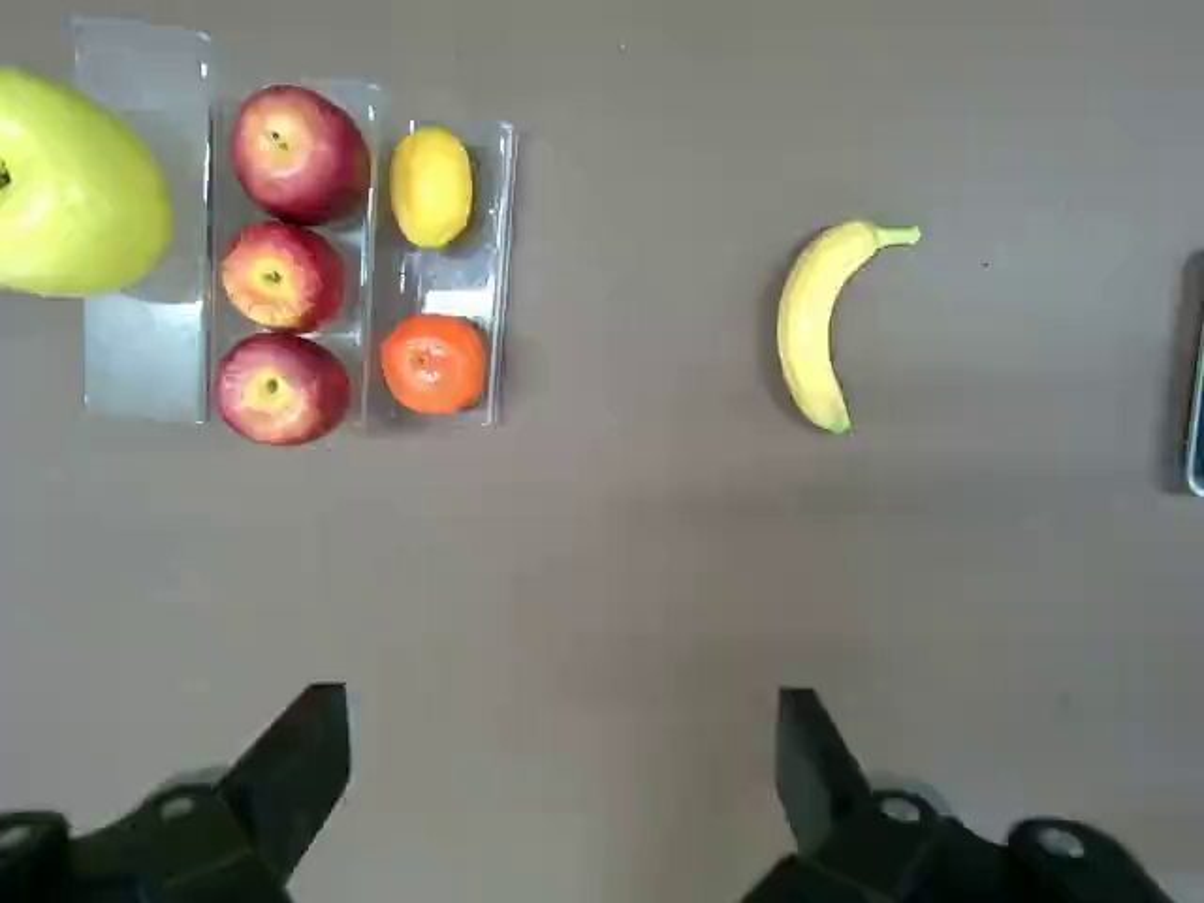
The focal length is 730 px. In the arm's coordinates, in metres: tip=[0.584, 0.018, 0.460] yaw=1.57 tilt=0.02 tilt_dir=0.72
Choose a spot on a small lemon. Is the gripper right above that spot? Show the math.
Small lemon: pixel (429, 185)
Going straight down, the gripper lands at: (596, 443)
Error right in the image ≈ -0.114 m
Error up in the image ≈ 0.193 m
Image right, in the arm's axes = (cos(yaw), sin(yaw)) = (cos(1.57), sin(1.57)) = (0.001, 1.000)
Image up, in the arm's axes = (-sin(yaw), cos(yaw)) = (-1.000, 0.001)
Move = error right × image right + error up × image up = -0.114 × (0.001, 1.000) + 0.193 × (-1.000, 0.001) = (-0.193, -0.114) m
Goal = tip + move = (0.584, 0.018) + (-0.193, -0.114) = (0.391, -0.096) m
Length of the move = √((-0.193)² + (-0.114)²) = 0.224 m
Lined up (within 0.02 m)? 0.224 ≥ 0.02, so no
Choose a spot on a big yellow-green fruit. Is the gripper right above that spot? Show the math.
Big yellow-green fruit: pixel (76, 183)
Going straight down, the gripper lands at: (596, 443)
Error right in the image ≈ -0.260 m
Error up in the image ≈ 0.163 m
Image right, in the arm's axes = (cos(yaw), sin(yaw)) = (cos(1.57), sin(1.57)) = (0.001, 1.000)
Image up, in the arm's axes = (-sin(yaw), cos(yaw)) = (-1.000, 0.001)
Move = error right × image right + error up × image up = -0.260 × (0.001, 1.000) + 0.163 × (-1.000, 0.001) = (-0.163, -0.260) m
Goal = tip + move = (0.584, 0.018) + (-0.163, -0.260) = (0.421, -0.242) m
Length of the move = √((-0.163)² + (-0.260)²) = 0.307 m
Lined up (within 0.02 m)? 0.307 ≥ 0.02, so no
